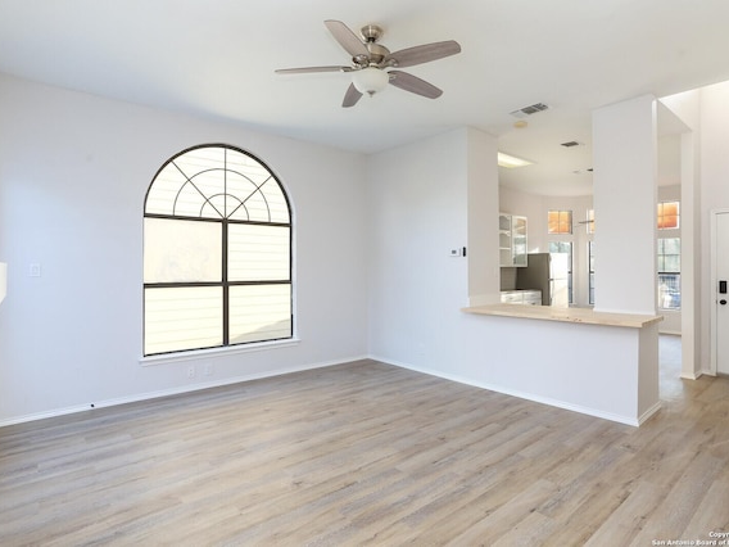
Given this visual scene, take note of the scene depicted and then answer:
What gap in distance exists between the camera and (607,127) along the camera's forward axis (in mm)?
4137

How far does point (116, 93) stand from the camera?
12.4 feet

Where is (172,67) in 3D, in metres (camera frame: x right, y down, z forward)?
(-1.55, -1.67, 3.29)

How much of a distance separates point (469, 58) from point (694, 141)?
348 centimetres

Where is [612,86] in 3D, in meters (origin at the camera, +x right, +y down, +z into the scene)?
(2.20, -1.66, 3.72)

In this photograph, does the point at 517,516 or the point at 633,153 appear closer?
the point at 517,516

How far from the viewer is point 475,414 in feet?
12.4

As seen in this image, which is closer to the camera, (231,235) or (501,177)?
(231,235)

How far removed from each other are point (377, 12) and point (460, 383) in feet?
12.4

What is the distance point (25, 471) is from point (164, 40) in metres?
3.09

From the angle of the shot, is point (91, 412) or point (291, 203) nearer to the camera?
point (91, 412)

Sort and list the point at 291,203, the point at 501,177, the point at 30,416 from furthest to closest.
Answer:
the point at 501,177, the point at 291,203, the point at 30,416

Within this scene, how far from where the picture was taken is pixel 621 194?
4022 millimetres

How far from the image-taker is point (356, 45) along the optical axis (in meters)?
2.41

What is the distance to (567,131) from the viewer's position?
490 centimetres

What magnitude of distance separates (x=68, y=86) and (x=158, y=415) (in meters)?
3.06

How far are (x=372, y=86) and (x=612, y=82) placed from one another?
2.36 m

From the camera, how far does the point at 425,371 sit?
523cm

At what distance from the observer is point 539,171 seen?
6.87m

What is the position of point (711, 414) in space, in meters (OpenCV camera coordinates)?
(3.07, 1.24, 3.73)

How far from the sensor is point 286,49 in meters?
3.04

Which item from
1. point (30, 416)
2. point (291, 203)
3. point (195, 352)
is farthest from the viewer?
point (291, 203)

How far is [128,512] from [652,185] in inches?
187
